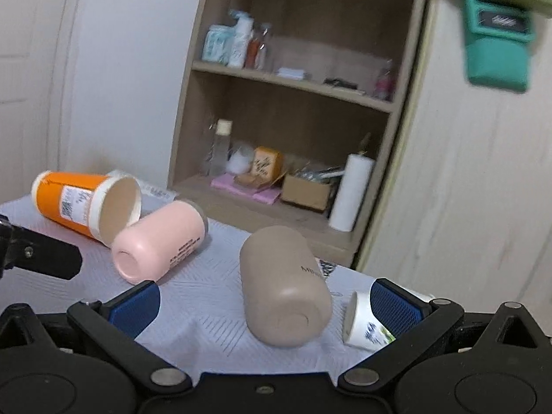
If the orange paper cup at x=80, y=208 were pushed directly toward the centre of the photo, which way would it move in the image, right or left?
Right

Does moving the orange paper cup at x=80, y=208 leftward, as the camera sees it, eat into the gap between it and the tan cup at x=286, y=291?
No

If the picture were flipped upside down, would the tan cup at x=286, y=291 be above the orange paper cup at x=80, y=208?
Yes

If the photo were read like a map with north at the top, which of the orange paper cup at x=80, y=208 or the tan cup at x=286, y=291 would be further south?
The tan cup

After swapping the positions of the pink cup at x=159, y=243 and the tan cup at x=286, y=291 in an editor, which side of the tan cup at x=286, y=291 is the pink cup at x=159, y=243 on, right or left?
Right

